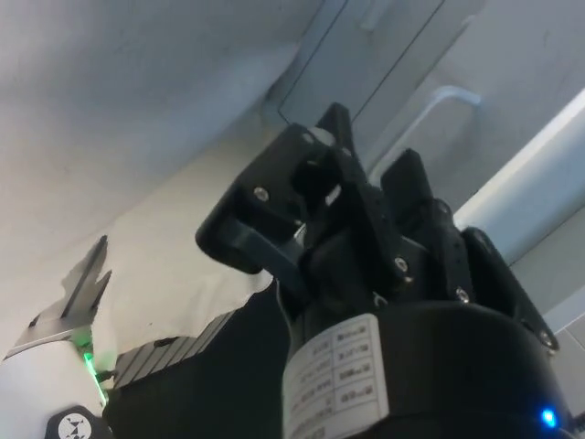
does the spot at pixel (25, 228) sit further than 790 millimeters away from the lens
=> No.
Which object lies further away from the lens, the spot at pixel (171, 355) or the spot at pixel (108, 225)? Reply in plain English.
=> Comparing the spot at pixel (108, 225) and the spot at pixel (171, 355), the more distant object is the spot at pixel (171, 355).
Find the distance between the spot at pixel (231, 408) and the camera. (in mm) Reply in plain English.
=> In this image, the depth of the spot at pixel (231, 408) is roughly 1182 millimeters.
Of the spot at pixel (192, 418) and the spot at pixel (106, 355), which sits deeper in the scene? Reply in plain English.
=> For the spot at pixel (192, 418) versus the spot at pixel (106, 355), the deeper object is the spot at pixel (192, 418).
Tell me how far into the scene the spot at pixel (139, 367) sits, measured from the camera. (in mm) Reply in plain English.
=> The range from the camera to the spot at pixel (139, 367) is 1034 millimeters.
